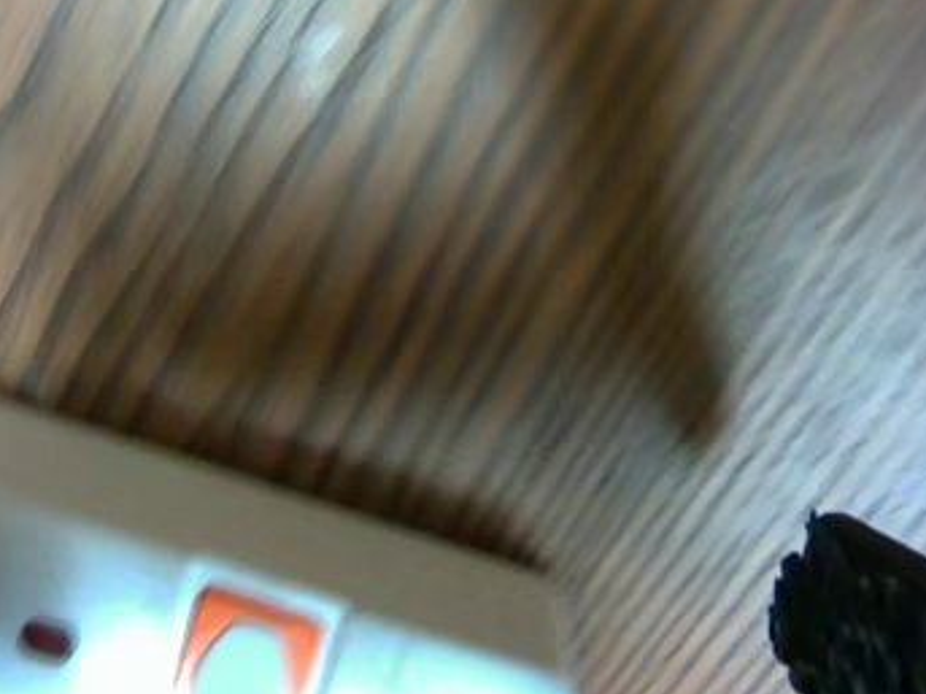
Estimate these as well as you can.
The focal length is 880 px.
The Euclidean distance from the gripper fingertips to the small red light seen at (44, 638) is 4.3 centimetres.
